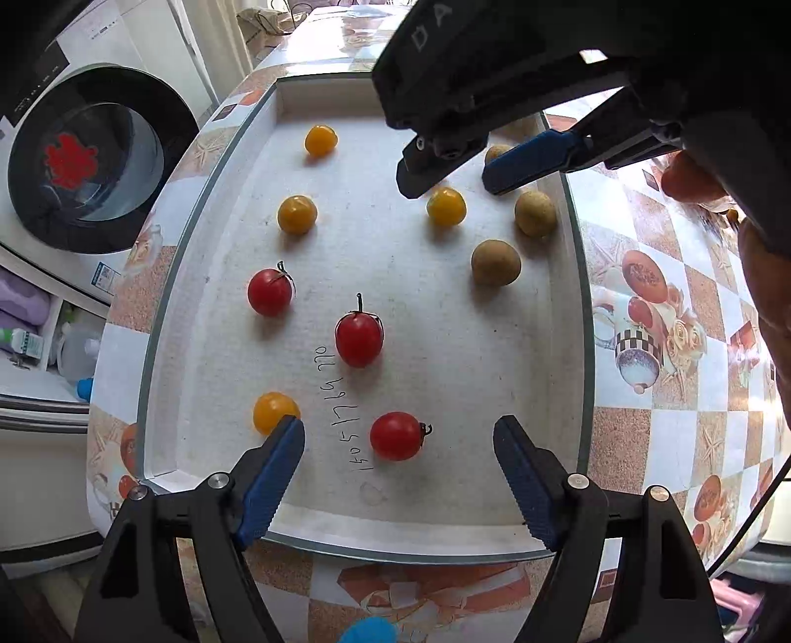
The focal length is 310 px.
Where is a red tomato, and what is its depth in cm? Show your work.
Pixel: (397, 436)
Endpoints: (372, 424), (420, 449)
Size in pixels = sqrt((420 - 372)**2 + (449 - 424)**2) = 54 px
Actual size ~ 2.3 cm
Distance from the camera = focal length * actual size / size in pixels = 310 * 2.3 / 54 = 13.2 cm
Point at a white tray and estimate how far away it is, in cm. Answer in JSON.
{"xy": [544, 376], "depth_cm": 14.6}
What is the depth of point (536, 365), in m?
0.147
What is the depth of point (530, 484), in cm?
7.8
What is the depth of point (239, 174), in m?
0.161
